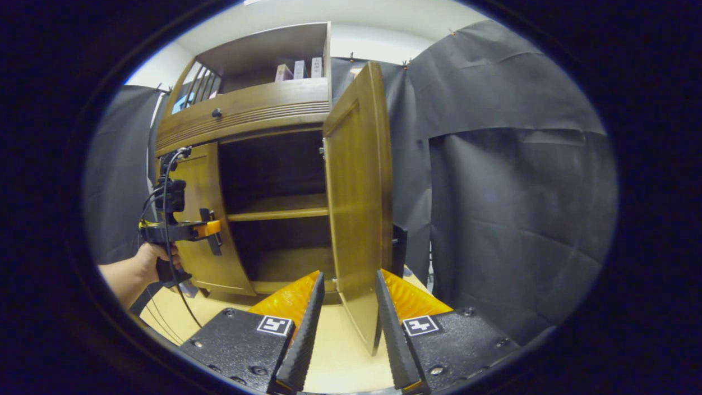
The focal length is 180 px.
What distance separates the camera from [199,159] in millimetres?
329

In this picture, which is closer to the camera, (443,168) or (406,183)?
(443,168)

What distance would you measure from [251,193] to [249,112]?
0.42m

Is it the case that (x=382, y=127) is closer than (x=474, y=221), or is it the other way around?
(x=382, y=127)

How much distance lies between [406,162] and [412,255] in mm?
709

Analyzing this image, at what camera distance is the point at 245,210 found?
43.8cm

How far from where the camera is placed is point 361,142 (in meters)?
0.16

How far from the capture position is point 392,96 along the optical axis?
96.0cm

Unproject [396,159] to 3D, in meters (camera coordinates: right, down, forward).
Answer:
(0.276, -0.261, 1.042)

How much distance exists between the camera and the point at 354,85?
0.15m

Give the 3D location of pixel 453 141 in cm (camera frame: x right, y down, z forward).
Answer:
(45.3, -28.3, 67.0)

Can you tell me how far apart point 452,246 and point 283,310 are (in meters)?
0.94

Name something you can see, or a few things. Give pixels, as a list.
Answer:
- floor [337, 356]

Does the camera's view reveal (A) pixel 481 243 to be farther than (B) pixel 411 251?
No

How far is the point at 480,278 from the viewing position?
527 mm

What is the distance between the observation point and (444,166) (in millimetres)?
826

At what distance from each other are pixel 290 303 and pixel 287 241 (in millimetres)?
753

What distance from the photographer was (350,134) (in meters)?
0.18
